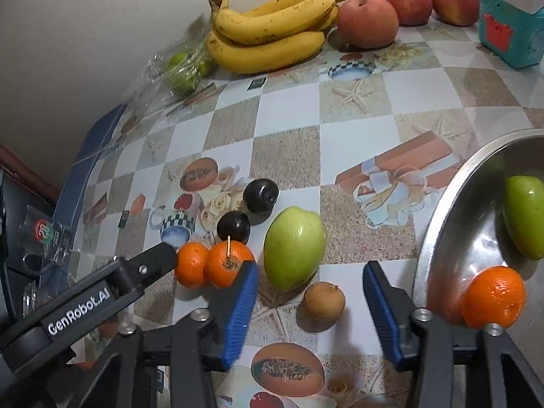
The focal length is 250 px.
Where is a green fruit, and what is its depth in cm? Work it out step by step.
Location: (294, 243)
Edge pixels: (280, 290), (305, 210)
Size in pixels = √((305 - 280)² + (290 - 210)²) = 84 px
Real size ≈ 5.2 cm
Distance = focal length · real size / size in pixels = 250 · 5.2 / 84 = 15.5 cm
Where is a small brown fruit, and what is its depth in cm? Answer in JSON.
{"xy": [324, 300], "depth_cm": 13.6}
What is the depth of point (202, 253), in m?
0.173
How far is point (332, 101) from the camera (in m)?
0.226
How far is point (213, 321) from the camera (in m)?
0.071
